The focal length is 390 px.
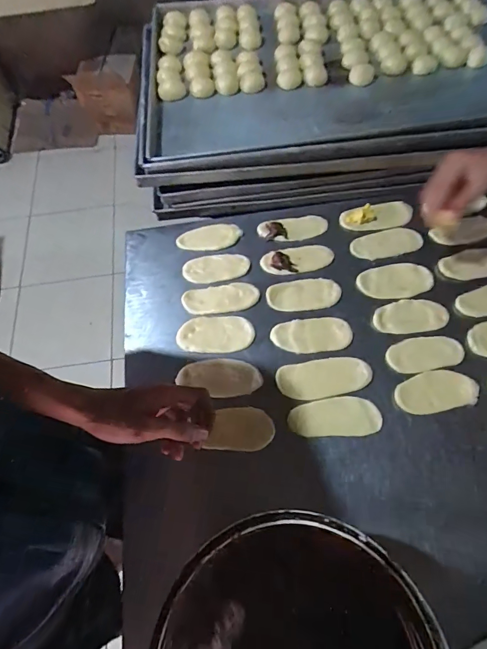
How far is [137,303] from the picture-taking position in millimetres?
627

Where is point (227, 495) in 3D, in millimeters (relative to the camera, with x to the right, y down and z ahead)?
(-20, 224, 509)

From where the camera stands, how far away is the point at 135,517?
1.631 ft

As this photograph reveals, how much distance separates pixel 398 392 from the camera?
0.543 m

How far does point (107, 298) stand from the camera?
5.332 ft

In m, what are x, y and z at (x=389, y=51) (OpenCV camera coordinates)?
(0.290, -0.544, 0.767)

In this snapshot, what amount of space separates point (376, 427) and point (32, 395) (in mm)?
416

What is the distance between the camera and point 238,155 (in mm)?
634

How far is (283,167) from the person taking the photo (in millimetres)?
656

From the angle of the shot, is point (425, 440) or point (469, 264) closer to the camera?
point (425, 440)

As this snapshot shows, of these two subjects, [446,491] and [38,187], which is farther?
[38,187]

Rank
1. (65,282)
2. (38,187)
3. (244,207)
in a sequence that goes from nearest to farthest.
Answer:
(244,207) < (65,282) < (38,187)

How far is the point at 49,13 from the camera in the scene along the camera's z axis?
1.388m

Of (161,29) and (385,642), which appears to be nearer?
(385,642)

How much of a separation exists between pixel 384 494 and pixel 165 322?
0.388 metres

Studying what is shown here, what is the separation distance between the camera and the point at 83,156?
176.6cm

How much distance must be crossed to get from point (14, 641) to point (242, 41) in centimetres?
98.5

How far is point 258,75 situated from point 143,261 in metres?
0.436

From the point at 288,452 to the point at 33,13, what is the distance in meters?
1.728

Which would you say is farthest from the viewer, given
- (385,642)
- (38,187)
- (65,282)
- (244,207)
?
(38,187)

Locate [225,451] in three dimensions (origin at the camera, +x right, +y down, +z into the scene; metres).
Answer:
(-0.024, 0.171, 0.524)

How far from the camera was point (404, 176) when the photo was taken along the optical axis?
69.0cm

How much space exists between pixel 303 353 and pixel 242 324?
0.329 feet
